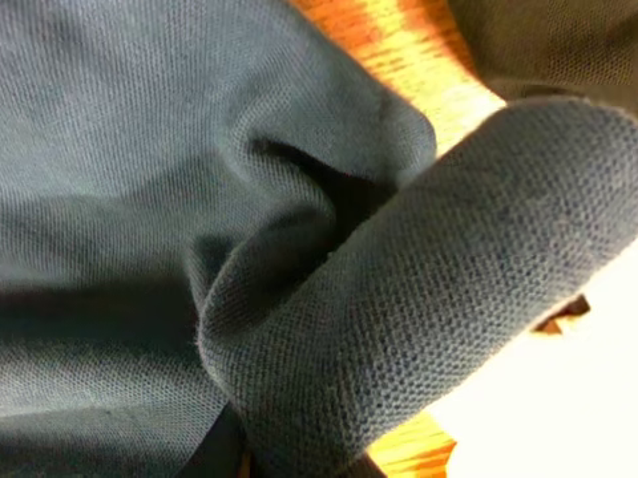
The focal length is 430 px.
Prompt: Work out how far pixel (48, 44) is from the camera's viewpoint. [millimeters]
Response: 95 mm.

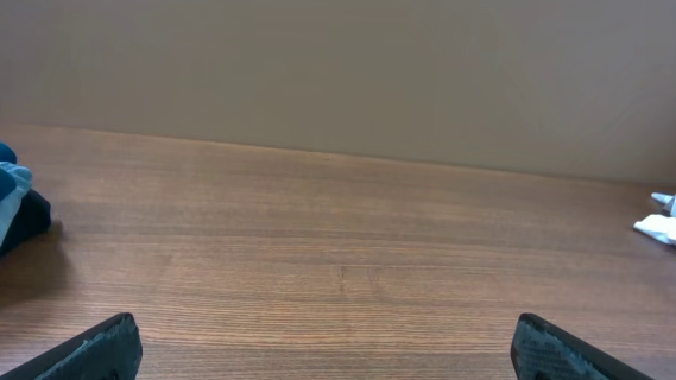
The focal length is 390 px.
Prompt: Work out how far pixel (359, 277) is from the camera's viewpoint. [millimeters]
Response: 376 mm.

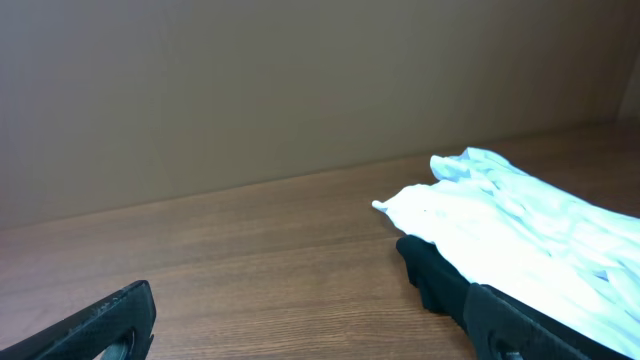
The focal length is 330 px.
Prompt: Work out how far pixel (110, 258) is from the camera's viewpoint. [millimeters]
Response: 506 mm.

